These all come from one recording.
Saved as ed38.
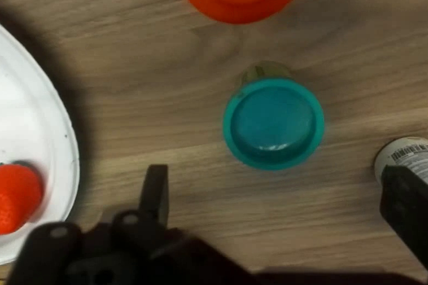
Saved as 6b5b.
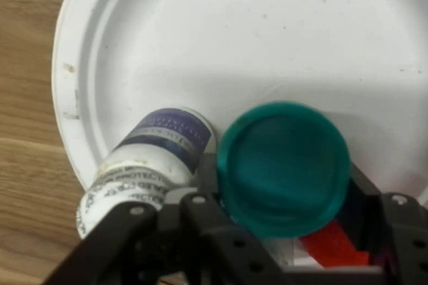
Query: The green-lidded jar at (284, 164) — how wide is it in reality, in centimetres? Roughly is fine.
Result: about 5 centimetres
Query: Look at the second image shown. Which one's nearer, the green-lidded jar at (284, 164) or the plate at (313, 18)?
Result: the green-lidded jar
